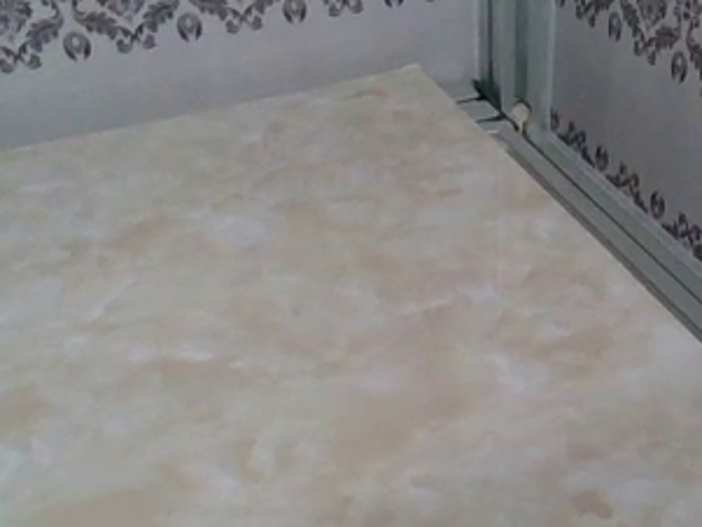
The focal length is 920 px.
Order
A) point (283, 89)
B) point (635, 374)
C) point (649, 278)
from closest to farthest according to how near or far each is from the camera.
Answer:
point (635, 374) < point (649, 278) < point (283, 89)

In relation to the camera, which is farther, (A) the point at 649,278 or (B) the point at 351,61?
(B) the point at 351,61

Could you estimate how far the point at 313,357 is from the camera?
0.358m

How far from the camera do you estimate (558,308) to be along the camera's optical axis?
0.369 metres

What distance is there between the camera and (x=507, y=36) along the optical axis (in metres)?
0.574

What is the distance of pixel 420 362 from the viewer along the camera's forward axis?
34.9cm

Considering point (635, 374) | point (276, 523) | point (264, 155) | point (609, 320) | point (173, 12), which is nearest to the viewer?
point (276, 523)

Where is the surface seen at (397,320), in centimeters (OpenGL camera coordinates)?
(1.9, -2.3, -37.3)

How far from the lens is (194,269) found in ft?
1.368

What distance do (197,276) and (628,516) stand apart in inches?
8.54

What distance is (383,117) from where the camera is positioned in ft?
1.727

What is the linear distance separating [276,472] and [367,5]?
1.111 feet

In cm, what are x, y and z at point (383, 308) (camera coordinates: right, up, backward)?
(1.4, -1.9, -38.0)

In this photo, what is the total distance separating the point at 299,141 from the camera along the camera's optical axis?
509 millimetres

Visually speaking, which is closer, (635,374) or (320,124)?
(635,374)

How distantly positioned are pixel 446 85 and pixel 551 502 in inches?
14.01

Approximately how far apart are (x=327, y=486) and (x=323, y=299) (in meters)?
0.105

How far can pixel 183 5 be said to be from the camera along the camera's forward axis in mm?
535

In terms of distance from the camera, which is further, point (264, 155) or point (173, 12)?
point (173, 12)

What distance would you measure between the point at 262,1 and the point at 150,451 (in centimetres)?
30.6

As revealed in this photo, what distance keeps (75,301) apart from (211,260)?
2.32 inches

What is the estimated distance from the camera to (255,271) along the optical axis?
41.1cm

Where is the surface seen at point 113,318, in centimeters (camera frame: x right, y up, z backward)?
(-9.6, -2.4, -39.2)
